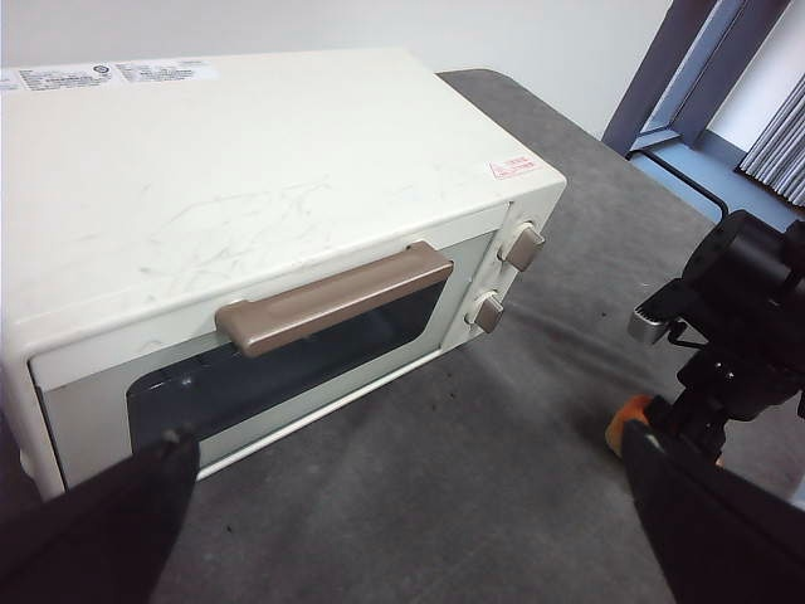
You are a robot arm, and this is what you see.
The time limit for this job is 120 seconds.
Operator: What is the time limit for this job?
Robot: 120 seconds
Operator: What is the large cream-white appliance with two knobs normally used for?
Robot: It is normally used for baking, toasting or heating food.
Operator: How wide is the handle at column 333, row 298, so I know how far to open the claw in cm? Tell me briefly.
Robot: I'd put it at 2.5 cm.
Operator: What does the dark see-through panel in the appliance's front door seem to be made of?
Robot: Glass
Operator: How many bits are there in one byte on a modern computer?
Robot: There are eight bits in one byte.
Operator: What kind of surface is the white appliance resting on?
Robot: A dark grey tabletop
